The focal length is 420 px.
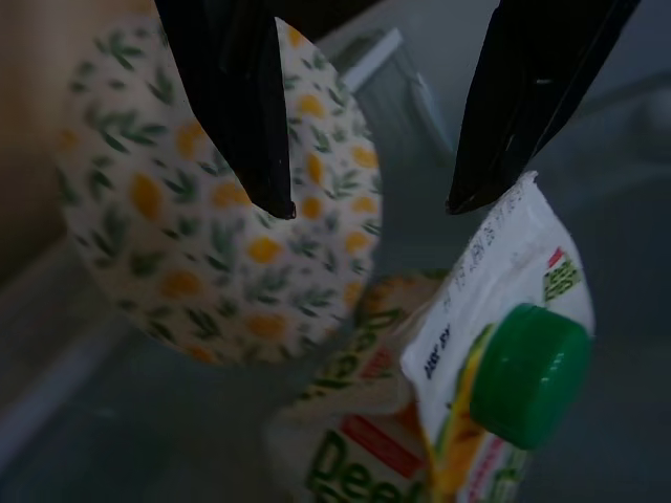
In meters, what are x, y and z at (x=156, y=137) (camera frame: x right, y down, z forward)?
(-0.065, -0.045, 0.149)

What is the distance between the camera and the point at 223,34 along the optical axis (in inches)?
2.54

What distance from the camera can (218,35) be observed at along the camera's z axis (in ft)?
0.210

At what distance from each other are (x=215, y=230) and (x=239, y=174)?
7.7cm

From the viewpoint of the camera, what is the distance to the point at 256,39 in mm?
68

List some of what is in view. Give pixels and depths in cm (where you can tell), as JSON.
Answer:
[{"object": "pouch", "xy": [503, 345]}, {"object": "plate", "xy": [210, 199], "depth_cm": 15.8}]

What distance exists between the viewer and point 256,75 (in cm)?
6.9

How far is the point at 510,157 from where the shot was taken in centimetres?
8.2

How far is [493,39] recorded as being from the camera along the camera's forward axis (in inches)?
2.97

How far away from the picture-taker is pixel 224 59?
0.218ft

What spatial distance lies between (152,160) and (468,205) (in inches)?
4.47

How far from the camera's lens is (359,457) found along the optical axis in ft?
0.360

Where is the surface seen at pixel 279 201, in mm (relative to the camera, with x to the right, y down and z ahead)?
(-13, -15, 101)
